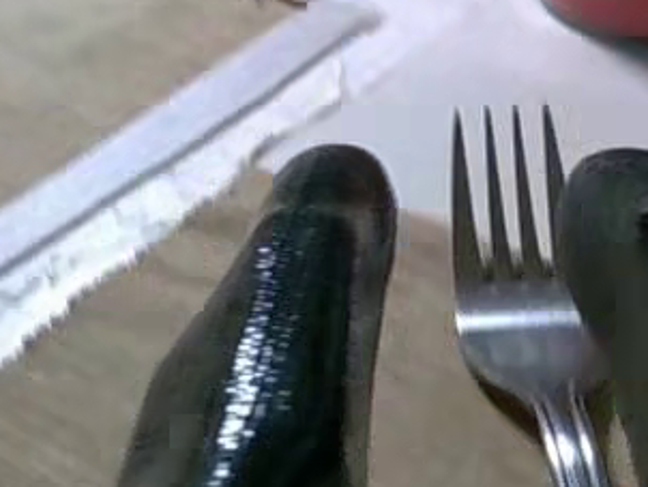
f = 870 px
Depth reading at pixel column 466, row 46?
Options: 6 inches | 11 inches | 32 inches | 18 inches
Answer: 11 inches
Is pixel column 460, row 170 at a shallower depth than pixel column 162, row 3?
Options: Yes | No
Answer: Yes
How far from pixel column 91, row 458 is pixel column 346, row 134?
Options: 6 inches | 9 inches | 4 inches | 3 inches
Answer: 4 inches
Could you estimate how far pixel column 569, row 271 is from the camera?
Options: 38 inches | 4 inches | 18 inches | 9 inches
Answer: 4 inches
What's the depth of pixel column 346, row 134 in this frame?
Options: 5 inches | 15 inches | 9 inches
Answer: 9 inches
Could you estimate how far pixel column 569, row 284 is from the camera?
Options: 4 inches | 3 inches | 2 inches | 1 inch
Answer: 4 inches
Camera-to-pixel column 91, row 458 range?
Options: 6 inches | 11 inches
Answer: 6 inches
what is distance between pixel column 569, row 271 and pixel column 466, row 46
Options: 11 inches | 7 inches
Answer: 7 inches
